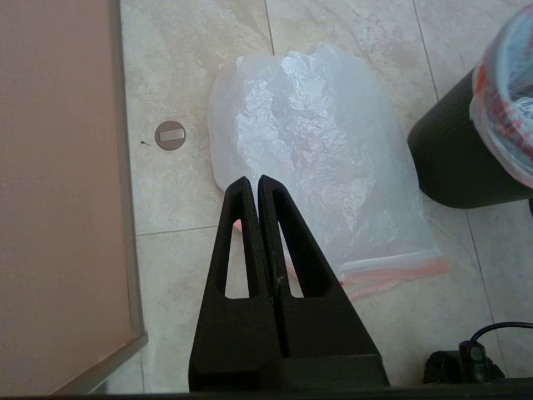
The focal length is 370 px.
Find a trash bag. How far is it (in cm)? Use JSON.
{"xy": [302, 121], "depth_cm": 53.9}
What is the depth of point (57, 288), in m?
0.371
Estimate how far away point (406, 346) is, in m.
0.621
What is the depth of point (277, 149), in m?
0.533
